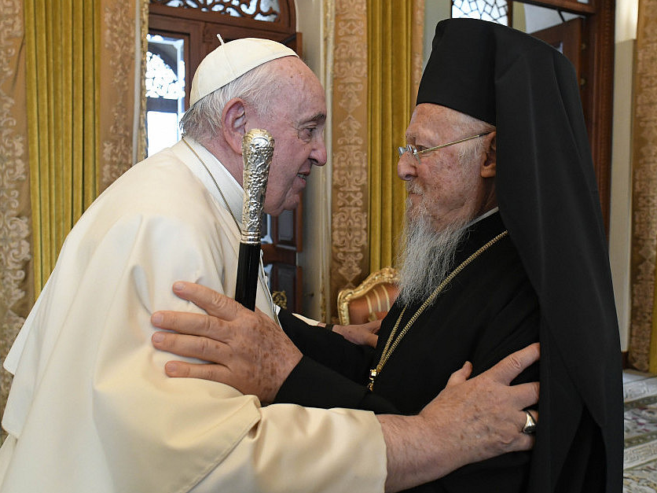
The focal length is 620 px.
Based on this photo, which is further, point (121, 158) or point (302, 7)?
point (302, 7)

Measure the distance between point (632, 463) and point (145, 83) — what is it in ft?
12.8

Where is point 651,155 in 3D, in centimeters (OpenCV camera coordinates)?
(317, -90, 609)

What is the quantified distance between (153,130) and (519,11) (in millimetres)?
3884

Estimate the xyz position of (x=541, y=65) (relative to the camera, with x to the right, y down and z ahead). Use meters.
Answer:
(0.51, -0.43, 1.48)

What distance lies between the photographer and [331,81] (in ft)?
14.7

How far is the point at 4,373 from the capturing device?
3548 mm

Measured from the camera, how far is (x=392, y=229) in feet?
15.5

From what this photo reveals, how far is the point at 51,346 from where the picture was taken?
53.1 inches

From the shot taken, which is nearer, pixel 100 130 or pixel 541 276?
pixel 541 276

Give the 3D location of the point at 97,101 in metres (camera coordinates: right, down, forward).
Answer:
(-1.36, -0.85, 3.65)

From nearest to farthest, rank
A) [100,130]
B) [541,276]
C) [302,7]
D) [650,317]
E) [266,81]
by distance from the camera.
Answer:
1. [541,276]
2. [266,81]
3. [100,130]
4. [302,7]
5. [650,317]

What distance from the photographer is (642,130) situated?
6.14 metres

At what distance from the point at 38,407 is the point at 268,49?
3.74ft

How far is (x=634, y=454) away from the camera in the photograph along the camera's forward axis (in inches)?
161

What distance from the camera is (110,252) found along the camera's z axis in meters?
1.28

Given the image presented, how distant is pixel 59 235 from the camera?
11.8 feet

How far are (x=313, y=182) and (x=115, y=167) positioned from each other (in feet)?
4.93

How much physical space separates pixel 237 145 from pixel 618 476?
4.07 ft

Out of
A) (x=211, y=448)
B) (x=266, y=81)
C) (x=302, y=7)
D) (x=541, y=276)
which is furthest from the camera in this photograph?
(x=302, y=7)

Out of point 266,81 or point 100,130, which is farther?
point 100,130

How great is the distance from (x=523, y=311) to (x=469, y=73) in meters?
0.69

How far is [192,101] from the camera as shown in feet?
6.10
